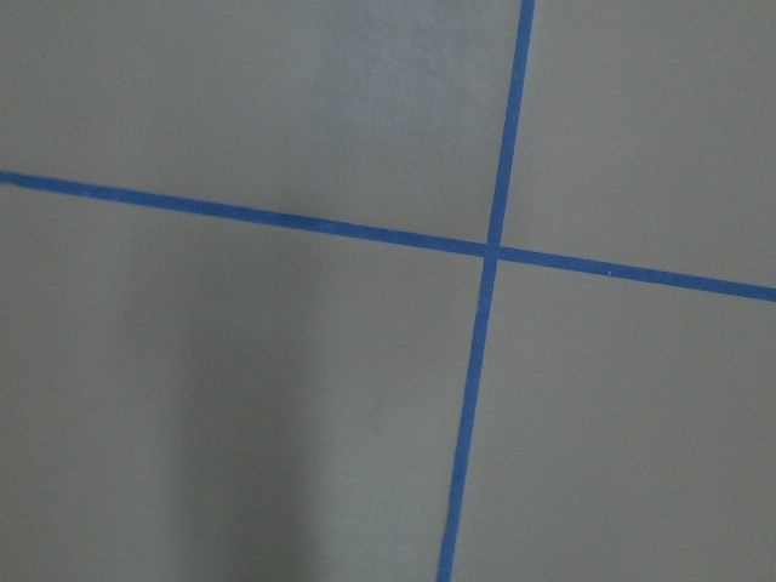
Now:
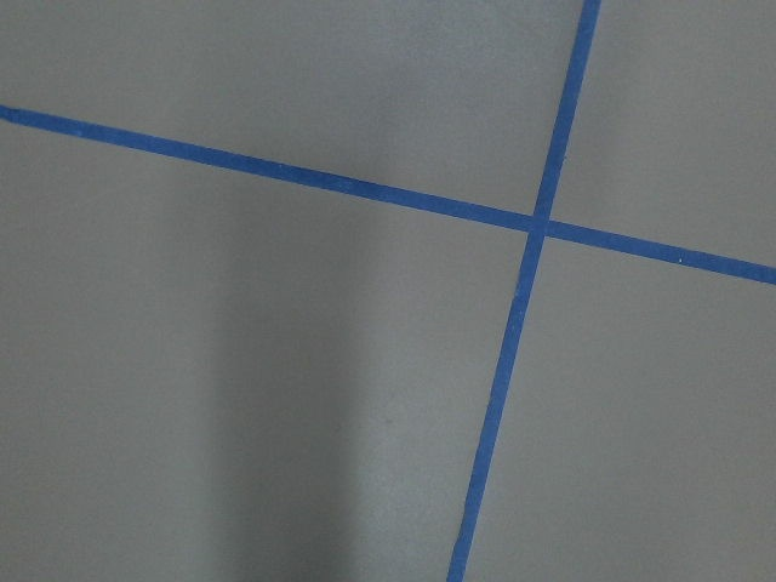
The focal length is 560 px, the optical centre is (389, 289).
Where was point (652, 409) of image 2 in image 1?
[600, 401]
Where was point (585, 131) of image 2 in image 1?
[522, 173]
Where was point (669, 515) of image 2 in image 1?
[624, 495]
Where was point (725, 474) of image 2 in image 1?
[667, 454]
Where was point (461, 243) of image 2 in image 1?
[428, 269]
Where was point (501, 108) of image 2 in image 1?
[453, 158]
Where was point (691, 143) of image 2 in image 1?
[607, 179]
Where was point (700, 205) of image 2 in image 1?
[619, 228]
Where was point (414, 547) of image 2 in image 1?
[405, 545]
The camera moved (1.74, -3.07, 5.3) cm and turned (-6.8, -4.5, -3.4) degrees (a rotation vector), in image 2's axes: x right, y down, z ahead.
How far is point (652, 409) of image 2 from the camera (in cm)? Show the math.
Match in image 1: (600, 401)
Lens distortion: small
Corrected for the turn = (600, 401) rotated by (6.8, 4.5, 3.4) degrees = (642, 349)
Shift in y = 349 − 409 = -60 px
Pixels from centre = 349 − 289 = 60 px
Depth = (focal length × move down − pixels from centre × move ahead) / shift = (560 × (-3.07) − 60 × 5.3) / (-60) = (-1719.2 − 318) / (-60) = -2037.2 / (-60) = 34.0 cm
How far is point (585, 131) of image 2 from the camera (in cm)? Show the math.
Match in image 1: (522, 173)
Lens distortion: small
Corrected for the turn = (522, 173) rotated by (6.8, 4.5, 3.4) degrees = (584, 108)
Shift in y = 108 − 131 = -23 px
Pixels from centre = 108 − 289 = -181 px
Depth = (focal length × move down − pixels from centre × move ahead) / shift = (560 × (-3.07) − (-181) × 5.3) / (-23) = (-1719.2 − (-959.3)) / (-23) = -759.9 / (-23) = 33.0 cm
